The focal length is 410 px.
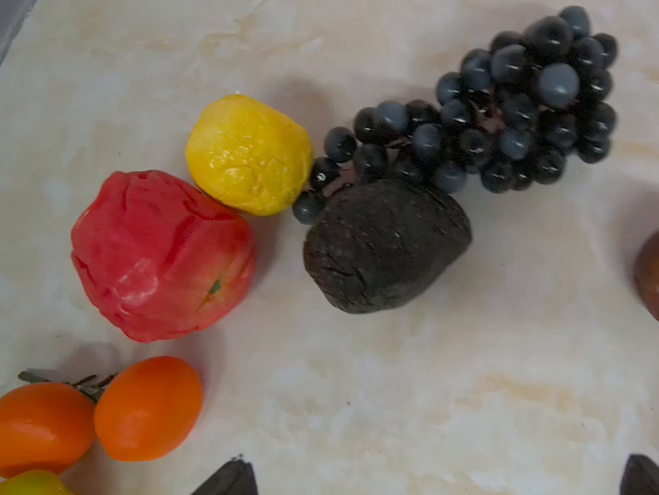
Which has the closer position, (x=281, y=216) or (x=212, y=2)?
(x=281, y=216)

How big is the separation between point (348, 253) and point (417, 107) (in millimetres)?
81

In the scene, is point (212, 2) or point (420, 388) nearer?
point (420, 388)

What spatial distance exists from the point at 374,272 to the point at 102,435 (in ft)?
0.44

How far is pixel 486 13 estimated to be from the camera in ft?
0.81

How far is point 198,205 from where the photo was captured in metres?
0.21

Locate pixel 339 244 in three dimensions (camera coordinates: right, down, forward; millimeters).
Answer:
(6, -1, 179)

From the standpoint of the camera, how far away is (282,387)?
0.744 ft

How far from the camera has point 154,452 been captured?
21.0 centimetres

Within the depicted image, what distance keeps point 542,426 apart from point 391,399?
3.04 inches

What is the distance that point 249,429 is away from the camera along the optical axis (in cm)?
22.6

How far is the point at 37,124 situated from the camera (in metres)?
0.30

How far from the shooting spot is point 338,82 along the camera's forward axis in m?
0.26

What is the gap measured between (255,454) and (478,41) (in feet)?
0.83

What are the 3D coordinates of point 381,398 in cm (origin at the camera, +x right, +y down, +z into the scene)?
(2.8, 7.3, 21.2)

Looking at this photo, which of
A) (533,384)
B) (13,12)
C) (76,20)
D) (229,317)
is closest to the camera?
(533,384)

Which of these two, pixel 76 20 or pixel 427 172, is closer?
pixel 427 172

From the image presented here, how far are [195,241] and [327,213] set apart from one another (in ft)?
0.18

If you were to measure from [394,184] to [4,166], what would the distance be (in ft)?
0.80

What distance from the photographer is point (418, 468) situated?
20.0cm

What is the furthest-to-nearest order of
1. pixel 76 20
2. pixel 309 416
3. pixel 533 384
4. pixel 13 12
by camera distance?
1. pixel 13 12
2. pixel 76 20
3. pixel 309 416
4. pixel 533 384

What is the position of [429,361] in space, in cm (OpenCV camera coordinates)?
(5.3, 5.6, 21.0)

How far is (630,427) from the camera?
0.18m
